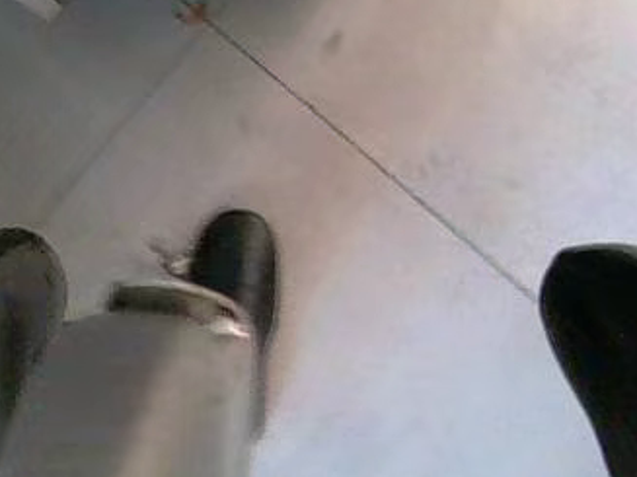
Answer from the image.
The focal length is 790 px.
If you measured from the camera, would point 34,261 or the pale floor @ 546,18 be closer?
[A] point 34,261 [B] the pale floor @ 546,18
A
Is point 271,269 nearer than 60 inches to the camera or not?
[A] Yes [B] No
A
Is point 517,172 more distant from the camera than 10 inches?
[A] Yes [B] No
A
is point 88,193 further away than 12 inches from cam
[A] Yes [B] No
A
